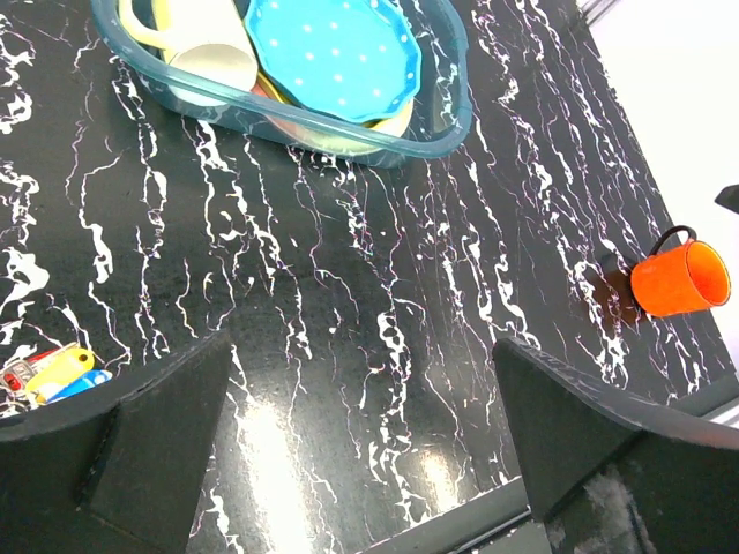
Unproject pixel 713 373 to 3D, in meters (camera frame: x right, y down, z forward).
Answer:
(0.508, 0.137, 0.662)

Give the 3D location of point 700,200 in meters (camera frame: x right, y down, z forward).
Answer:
(0.537, -0.132, 0.725)

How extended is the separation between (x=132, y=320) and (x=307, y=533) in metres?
0.231

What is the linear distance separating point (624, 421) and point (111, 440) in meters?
0.089

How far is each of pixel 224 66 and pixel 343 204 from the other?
6.81 inches

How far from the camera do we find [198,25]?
38.5cm

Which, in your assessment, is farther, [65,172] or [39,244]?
[65,172]

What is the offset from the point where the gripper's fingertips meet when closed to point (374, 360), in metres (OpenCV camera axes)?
(0.005, 0.059, 0.297)

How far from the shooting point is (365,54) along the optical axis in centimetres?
50.4

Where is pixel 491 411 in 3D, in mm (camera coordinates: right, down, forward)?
(130, 141, 484)

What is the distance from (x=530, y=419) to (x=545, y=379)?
1.6 cm

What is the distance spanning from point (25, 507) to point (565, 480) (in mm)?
98

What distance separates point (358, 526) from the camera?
0.394 metres

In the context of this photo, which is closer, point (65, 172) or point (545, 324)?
point (65, 172)

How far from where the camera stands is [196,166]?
1.411 ft

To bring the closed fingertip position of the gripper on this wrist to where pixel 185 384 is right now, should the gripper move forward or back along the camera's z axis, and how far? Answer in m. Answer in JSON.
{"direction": "back", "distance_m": 0.041}

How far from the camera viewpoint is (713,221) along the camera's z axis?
71.2 cm

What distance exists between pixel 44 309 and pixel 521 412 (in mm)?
369

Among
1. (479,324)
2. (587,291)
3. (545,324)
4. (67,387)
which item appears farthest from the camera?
(587,291)

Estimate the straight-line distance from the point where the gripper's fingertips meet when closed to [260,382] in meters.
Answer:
0.274

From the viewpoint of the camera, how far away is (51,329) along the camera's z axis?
0.344 m

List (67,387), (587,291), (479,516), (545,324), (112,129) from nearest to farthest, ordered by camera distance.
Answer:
1. (67,387)
2. (112,129)
3. (479,516)
4. (545,324)
5. (587,291)

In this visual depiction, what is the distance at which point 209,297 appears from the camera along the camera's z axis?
400 mm

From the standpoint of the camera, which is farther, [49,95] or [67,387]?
[49,95]

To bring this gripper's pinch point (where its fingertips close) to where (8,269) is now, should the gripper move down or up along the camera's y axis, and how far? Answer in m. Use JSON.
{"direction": "up", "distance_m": 0.028}

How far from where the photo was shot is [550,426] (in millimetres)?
106

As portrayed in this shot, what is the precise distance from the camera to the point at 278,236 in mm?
444
